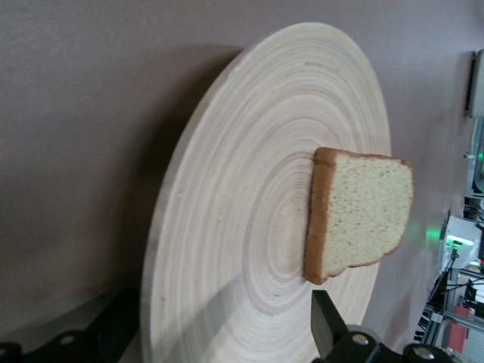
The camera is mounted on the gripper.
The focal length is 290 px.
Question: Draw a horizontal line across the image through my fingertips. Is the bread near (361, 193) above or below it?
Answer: Above.

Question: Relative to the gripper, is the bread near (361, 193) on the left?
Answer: No.

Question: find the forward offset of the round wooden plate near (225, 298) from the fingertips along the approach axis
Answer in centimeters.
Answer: 0.8

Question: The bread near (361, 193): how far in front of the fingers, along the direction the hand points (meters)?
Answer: 0.102

